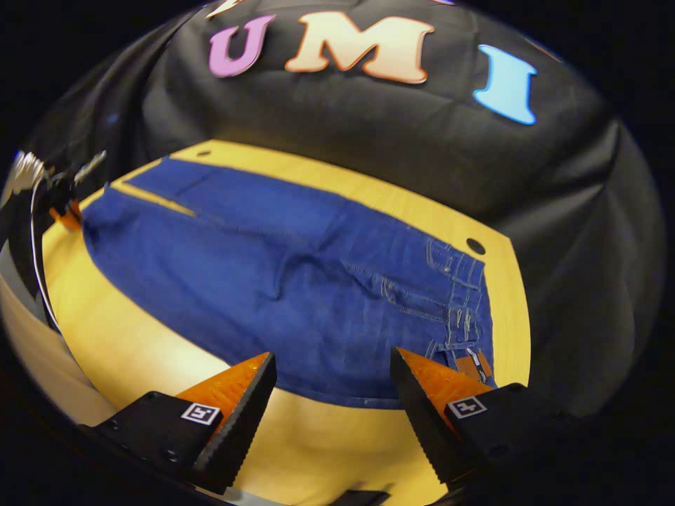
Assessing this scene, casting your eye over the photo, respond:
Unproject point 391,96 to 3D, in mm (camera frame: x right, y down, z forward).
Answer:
(136, -436, 415)

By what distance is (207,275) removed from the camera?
0.28 m

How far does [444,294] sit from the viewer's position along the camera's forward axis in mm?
303

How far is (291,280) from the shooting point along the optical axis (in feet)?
0.92

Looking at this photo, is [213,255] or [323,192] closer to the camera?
[213,255]

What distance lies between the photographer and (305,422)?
0.16 m

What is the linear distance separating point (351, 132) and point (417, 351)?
0.58 m

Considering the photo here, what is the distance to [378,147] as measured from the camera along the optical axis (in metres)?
0.53

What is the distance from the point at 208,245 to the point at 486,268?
1.694 feet

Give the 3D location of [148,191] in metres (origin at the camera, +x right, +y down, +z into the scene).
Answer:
(-0.457, -0.175, 0.383)

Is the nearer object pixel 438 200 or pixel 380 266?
pixel 380 266

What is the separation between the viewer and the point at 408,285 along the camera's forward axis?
30.9 cm

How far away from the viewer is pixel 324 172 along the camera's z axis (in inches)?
22.79

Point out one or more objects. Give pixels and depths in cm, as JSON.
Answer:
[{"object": "jeans", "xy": [275, 274], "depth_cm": 28.5}, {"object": "waist", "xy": [464, 295], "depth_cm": 30.4}]

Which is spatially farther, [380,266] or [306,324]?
[380,266]

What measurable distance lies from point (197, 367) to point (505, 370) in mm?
409

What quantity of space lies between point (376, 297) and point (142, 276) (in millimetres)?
353

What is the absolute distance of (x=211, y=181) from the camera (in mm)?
448
